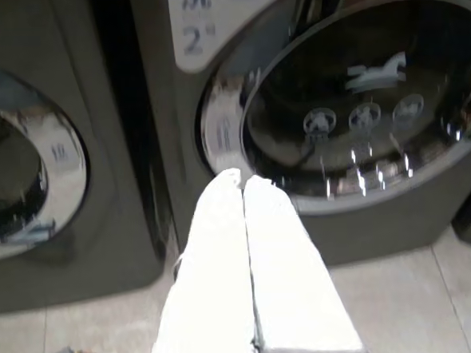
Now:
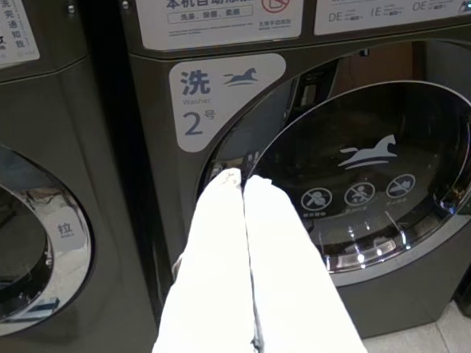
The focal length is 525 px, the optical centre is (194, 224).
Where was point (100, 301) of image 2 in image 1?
[97, 224]
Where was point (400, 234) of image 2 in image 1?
[403, 158]
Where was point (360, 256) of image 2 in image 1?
[361, 181]
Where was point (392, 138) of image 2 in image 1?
[402, 57]
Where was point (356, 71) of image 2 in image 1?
out of view
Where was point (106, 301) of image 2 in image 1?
[103, 224]
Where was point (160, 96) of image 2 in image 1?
[157, 9]
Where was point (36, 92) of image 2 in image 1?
[22, 3]
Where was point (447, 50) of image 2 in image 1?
out of view
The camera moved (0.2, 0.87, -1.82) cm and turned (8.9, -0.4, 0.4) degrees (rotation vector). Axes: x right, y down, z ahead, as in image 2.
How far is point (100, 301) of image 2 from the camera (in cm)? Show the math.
Same point in image 1: (97, 224)
Lens distortion: small
Corrected for the turn = (97, 224) rotated by (-8.9, 0.4, -0.4) degrees = (100, 307)
Disparity in y = 307 - 301 = 6 px, too small to triangulate
Estimated depth ≈ 105.0 cm
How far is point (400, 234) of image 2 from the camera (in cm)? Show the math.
Same point in image 1: (403, 158)
Lens distortion: small
Corrected for the turn = (403, 158) rotated by (-8.9, 0.4, -0.4) degrees = (405, 238)
Disparity in x = 405 - 400 = 5 px, too small to triangulate
Estimated depth ≈ 100.1 cm
